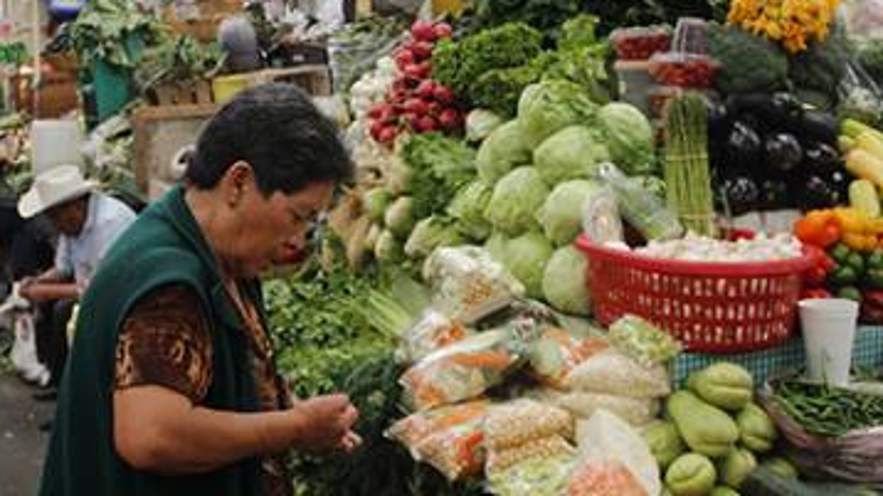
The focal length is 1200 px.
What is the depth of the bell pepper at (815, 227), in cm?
320.7
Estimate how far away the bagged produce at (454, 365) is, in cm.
306.2
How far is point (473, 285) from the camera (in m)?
3.354
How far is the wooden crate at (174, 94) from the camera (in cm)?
647.7
